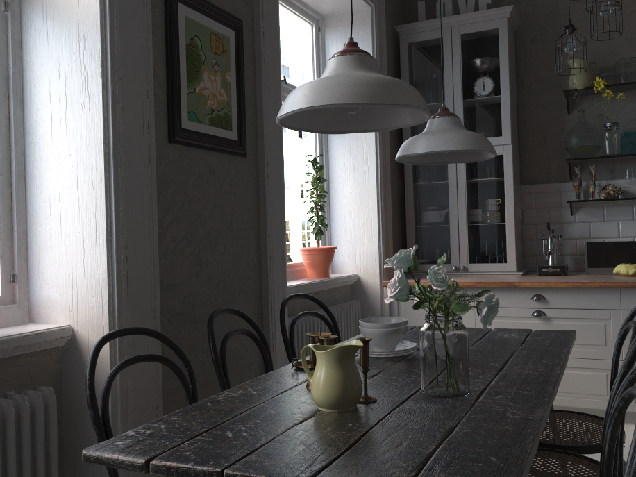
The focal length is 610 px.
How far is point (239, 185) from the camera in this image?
273cm

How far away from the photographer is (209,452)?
1.30 metres

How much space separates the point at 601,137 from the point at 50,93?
11.9 ft

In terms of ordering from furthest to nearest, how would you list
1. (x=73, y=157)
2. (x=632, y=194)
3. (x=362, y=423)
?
(x=632, y=194), (x=73, y=157), (x=362, y=423)

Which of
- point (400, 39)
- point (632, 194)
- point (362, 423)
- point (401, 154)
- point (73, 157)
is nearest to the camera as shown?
point (362, 423)

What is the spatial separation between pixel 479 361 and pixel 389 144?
2.69 m

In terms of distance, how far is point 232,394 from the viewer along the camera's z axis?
178 centimetres

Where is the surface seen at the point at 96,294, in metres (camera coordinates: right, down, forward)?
(-0.73, 0.18, 2.04)

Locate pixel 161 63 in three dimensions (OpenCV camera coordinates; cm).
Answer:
(-58, -65, 228)

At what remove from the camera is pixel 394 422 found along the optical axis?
1.46m

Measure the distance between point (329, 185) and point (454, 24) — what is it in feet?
4.91

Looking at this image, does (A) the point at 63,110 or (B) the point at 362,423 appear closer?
(B) the point at 362,423

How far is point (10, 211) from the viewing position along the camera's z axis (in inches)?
85.0

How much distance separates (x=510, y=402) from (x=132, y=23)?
1.71 metres

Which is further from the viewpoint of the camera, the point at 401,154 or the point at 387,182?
the point at 387,182

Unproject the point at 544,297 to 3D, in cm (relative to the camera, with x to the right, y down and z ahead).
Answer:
(141, 37, 378)

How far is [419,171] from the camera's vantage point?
4601 mm

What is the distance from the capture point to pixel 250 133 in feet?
9.27

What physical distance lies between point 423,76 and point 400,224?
1.13 metres

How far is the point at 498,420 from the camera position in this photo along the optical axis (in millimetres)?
1439

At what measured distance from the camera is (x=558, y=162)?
4.53 meters

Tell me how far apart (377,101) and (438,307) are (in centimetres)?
65

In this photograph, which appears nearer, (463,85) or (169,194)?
(169,194)
